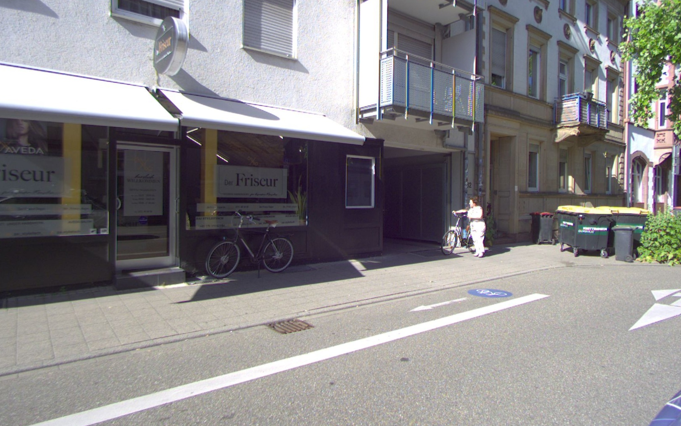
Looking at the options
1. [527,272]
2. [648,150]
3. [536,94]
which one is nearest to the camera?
[527,272]

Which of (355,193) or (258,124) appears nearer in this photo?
(258,124)

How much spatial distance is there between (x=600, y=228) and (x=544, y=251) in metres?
1.53

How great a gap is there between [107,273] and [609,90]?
67.8ft

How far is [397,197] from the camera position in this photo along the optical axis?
14.4 m

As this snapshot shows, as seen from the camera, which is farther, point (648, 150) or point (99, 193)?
point (648, 150)

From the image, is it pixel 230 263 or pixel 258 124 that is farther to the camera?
pixel 230 263

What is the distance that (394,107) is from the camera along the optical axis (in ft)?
29.0

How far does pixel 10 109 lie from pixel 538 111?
49.3 feet

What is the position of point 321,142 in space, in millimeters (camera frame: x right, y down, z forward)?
(-403, -1483, 9082)

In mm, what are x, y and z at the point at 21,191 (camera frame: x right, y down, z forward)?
(-4581, -296, 6048)

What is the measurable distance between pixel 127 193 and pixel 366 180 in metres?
5.25

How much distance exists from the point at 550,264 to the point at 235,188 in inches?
300

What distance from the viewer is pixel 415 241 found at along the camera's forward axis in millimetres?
13306

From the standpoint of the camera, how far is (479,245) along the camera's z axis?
11.1 meters

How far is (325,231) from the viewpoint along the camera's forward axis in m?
9.29

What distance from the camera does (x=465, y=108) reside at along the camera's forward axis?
33.4ft

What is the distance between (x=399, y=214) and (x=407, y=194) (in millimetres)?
770

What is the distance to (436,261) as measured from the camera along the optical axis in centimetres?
980

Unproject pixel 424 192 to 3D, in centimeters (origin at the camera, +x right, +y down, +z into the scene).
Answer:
(268, -63, 1342)

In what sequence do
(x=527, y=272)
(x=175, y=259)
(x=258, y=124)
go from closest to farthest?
(x=258, y=124) → (x=175, y=259) → (x=527, y=272)

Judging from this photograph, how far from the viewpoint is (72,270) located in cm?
643

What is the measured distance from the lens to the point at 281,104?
27.5ft
